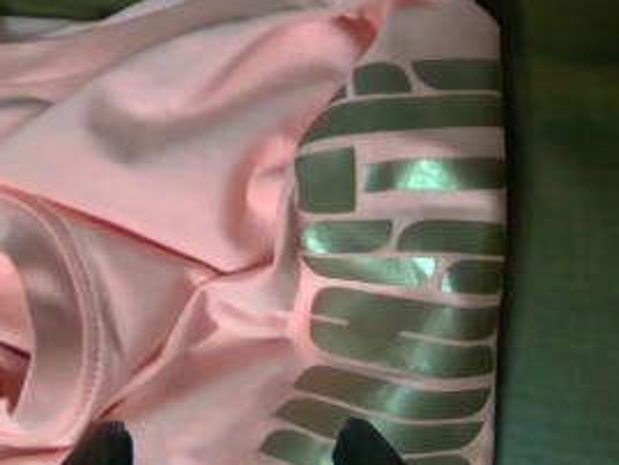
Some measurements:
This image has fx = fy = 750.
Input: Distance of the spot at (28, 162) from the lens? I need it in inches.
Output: I'd estimate 8.7 inches.
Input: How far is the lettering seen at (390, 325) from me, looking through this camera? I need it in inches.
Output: The depth is 8.0 inches.
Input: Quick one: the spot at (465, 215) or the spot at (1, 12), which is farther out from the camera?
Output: Farther: the spot at (1, 12)
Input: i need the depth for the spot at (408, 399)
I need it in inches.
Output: 8.0 inches, roughly.
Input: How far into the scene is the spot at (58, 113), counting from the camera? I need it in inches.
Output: Its depth is about 8.7 inches.
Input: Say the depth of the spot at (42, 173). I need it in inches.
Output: That's 8.7 inches.
